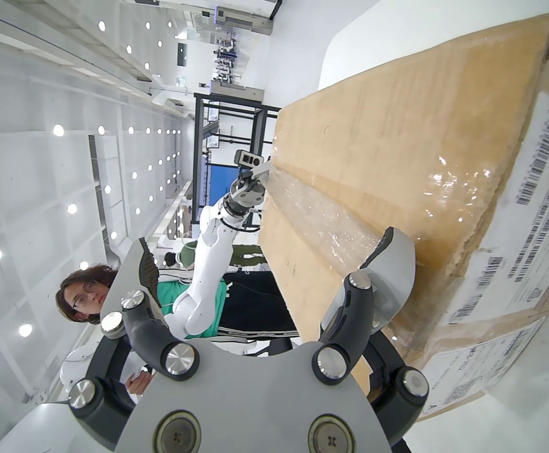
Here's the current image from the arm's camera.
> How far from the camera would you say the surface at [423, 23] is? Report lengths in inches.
Estimated at 9.4 in.
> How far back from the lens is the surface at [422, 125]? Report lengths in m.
The camera is 0.095 m from the surface at [422, 125].
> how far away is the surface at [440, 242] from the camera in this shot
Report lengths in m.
Around 0.087 m.
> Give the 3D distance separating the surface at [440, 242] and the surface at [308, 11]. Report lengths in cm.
It's about 323.8 cm.
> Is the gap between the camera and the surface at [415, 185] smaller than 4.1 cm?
No.
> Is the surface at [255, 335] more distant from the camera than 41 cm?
Yes.
